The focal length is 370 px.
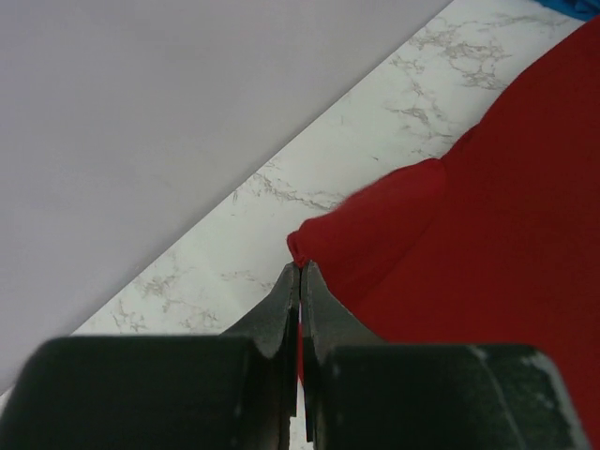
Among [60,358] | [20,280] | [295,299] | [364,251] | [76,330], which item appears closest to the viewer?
[60,358]

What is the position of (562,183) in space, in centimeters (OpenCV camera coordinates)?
(20.4, -3.4, 28.8)

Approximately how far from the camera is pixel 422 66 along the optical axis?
1.394 ft

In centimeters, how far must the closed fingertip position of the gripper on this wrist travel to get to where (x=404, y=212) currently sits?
16.9

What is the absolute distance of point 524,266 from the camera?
10.81 inches

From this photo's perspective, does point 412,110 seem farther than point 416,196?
Yes

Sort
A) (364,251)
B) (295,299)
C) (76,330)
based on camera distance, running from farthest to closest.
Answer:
(76,330) > (364,251) > (295,299)

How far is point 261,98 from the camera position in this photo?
1.183 feet

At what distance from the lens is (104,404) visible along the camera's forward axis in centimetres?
3.0

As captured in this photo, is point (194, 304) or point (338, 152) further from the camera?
point (338, 152)

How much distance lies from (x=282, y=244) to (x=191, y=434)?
1.152 feet

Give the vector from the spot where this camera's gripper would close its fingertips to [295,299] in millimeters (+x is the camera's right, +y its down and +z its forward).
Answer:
(-1, 2, -44)

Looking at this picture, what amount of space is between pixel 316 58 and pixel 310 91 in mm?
37

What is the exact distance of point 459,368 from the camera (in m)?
0.032

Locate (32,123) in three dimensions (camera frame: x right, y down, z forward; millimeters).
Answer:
(-183, -69, 244)

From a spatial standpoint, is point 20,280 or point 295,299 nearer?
point 295,299

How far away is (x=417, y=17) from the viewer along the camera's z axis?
43.4 centimetres

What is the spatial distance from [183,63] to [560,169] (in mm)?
311

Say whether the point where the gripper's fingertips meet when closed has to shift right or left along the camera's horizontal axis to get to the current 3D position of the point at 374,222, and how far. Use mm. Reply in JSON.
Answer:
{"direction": "right", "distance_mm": 55}

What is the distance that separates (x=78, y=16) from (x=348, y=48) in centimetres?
25.9

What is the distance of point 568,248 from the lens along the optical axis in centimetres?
27.1

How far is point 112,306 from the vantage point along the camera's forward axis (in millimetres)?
398

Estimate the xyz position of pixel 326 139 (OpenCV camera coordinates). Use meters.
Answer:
(0.024, -0.099, 0.417)

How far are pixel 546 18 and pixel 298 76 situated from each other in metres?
0.294

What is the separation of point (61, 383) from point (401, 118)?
1.364 feet

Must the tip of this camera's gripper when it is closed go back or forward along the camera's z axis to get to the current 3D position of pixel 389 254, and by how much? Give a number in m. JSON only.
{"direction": "forward", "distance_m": 0.144}

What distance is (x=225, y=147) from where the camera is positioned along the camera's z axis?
0.374m
